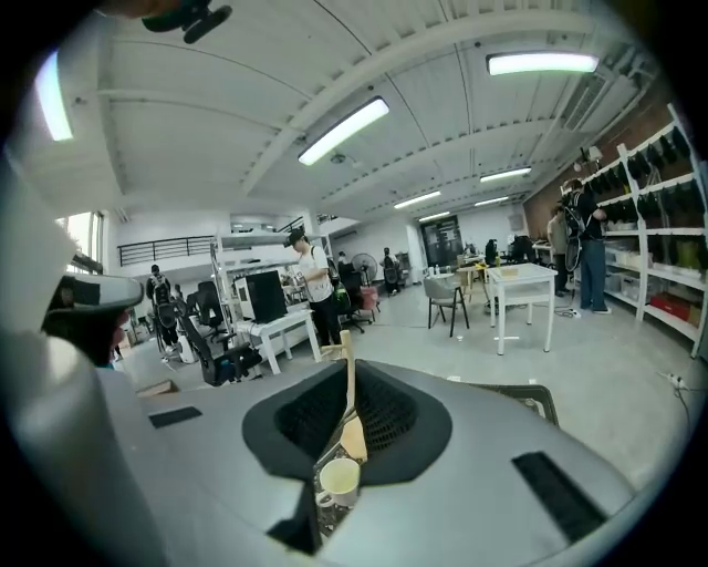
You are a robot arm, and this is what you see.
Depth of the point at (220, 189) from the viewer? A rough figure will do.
2.18 m
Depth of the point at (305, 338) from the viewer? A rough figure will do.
2.43 m
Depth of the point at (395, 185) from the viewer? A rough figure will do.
3.55 m
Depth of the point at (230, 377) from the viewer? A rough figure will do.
1.16 m
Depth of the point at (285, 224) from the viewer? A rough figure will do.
7.95 m
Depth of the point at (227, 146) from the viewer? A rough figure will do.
1.41 m
